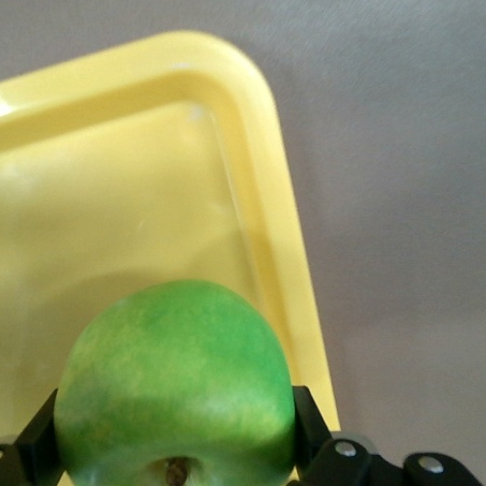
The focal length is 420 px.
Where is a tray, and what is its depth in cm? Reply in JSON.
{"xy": [277, 225], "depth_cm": 17.4}
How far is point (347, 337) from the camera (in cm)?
22.8
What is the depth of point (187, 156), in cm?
19.0
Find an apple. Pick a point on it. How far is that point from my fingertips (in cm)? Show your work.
Where the fingertips would meet: pixel (182, 399), depth ≈ 16.4 cm
Apple: pixel (175, 392), depth ≈ 11.1 cm
Forward = object depth - fingertip depth = 11.1 - 16.4 = -5.3 cm
Right of the fingertips ≈ 0.2 cm
Down from the fingertips ≈ -2.1 cm
Straight-line distance = √(forward² + right² + down²) = √((-5.3)² + 0.2² + (-2.1)²) = 5.7 cm
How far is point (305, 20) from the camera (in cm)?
17.8
